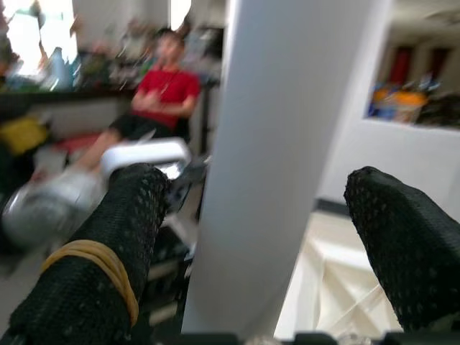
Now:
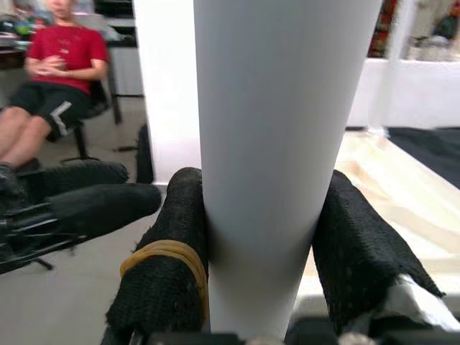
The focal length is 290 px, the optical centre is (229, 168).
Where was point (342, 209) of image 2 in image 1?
on the gripper
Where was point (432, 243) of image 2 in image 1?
out of view
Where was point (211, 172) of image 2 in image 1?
moved
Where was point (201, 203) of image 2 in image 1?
on the gripper
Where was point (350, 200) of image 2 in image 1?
on the gripper
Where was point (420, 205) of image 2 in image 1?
out of view
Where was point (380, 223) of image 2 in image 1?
on the gripper
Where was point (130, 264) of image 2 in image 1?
on the gripper
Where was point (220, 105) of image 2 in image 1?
moved
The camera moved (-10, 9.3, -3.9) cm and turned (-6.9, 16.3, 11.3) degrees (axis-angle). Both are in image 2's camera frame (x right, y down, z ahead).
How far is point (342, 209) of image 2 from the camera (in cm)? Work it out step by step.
Same point in image 1: it moves with the camera, so can't triangulate
Depth by eye ≈ 7.0 cm
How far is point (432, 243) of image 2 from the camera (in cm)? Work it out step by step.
Same point in image 1: out of view, so can't triangulate
Depth by eye ≈ 40.5 cm
